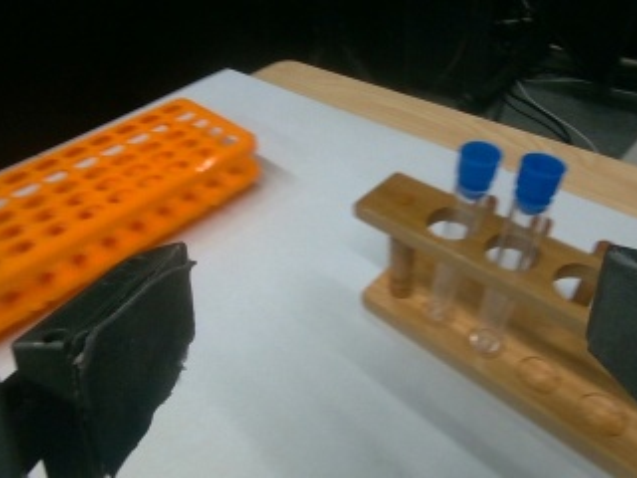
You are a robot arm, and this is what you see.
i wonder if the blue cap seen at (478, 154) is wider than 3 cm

No

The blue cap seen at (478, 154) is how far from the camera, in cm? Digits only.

16.7

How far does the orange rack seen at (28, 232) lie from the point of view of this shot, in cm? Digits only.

28.1

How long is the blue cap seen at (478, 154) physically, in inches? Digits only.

0.9

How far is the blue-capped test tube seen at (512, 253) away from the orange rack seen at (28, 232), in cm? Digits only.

29.5

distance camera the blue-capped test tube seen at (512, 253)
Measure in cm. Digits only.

18.1

